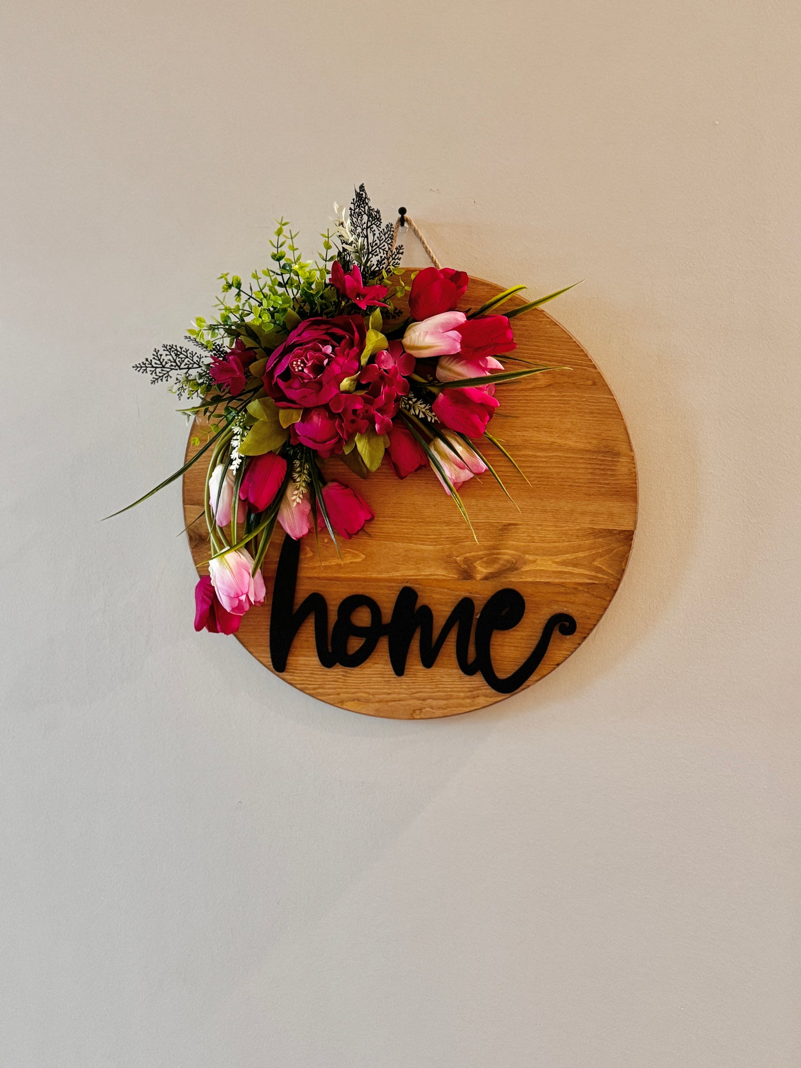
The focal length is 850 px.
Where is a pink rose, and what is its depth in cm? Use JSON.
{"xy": [315, 361], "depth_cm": 59.5}
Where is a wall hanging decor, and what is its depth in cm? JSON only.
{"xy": [397, 476], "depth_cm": 68.6}
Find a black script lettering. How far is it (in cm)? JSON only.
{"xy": [403, 627], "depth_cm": 69.7}
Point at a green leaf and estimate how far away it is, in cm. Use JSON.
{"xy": [496, 377], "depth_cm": 62.9}
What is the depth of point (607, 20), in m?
0.708
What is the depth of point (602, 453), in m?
0.688
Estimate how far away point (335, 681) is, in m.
0.712
